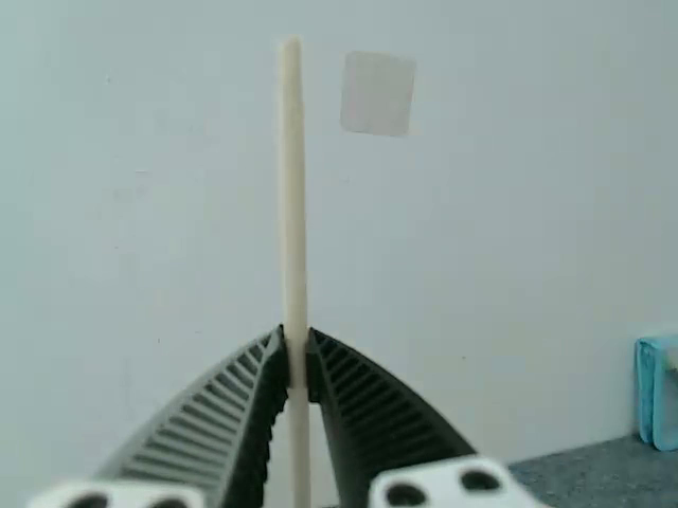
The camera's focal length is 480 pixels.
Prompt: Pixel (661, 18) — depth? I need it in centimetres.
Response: 37.7 centimeters

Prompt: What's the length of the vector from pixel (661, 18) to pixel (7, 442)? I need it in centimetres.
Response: 61.5 centimeters

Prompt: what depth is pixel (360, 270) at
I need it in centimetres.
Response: 40.3 centimeters

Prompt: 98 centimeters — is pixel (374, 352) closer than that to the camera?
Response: Yep

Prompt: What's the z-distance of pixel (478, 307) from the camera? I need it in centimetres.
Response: 43.7 centimeters

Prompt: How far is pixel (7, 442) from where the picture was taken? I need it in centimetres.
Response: 37.2 centimeters

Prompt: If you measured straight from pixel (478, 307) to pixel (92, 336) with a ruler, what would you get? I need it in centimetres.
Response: 32.3 centimeters

